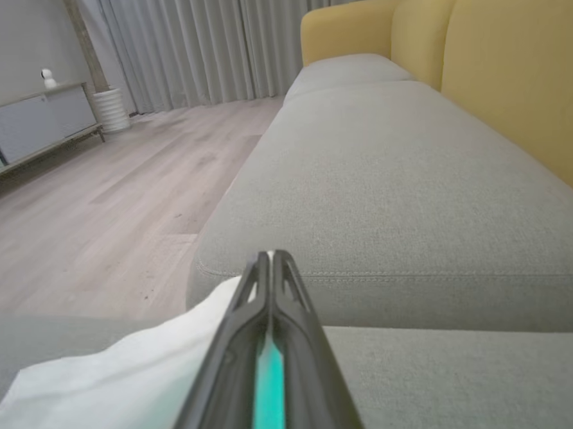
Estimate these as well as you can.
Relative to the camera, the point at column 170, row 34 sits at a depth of 3.11 m.
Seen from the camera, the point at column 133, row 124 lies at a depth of 3.15 m.
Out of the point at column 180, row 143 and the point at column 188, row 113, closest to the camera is the point at column 180, row 143.
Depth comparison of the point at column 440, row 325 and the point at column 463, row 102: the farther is the point at column 463, row 102.
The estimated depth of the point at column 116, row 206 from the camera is 1.44 m.
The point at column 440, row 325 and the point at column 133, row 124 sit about 3.44 m from each other.
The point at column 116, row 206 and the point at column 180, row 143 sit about 0.96 m from each other.
